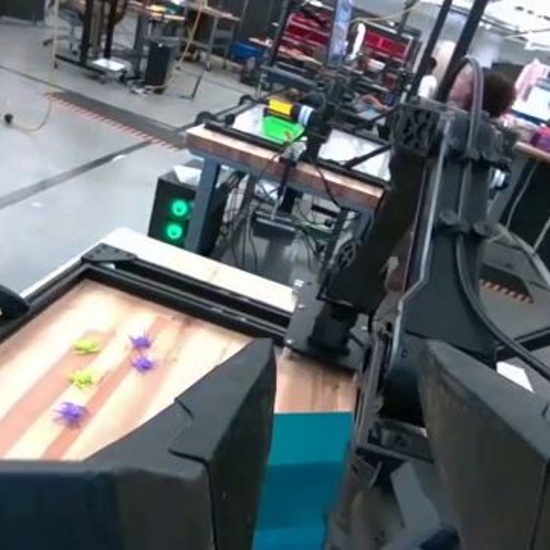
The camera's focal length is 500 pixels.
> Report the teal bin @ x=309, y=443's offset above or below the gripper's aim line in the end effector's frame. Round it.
11 in down
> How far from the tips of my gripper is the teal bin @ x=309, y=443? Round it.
17 in
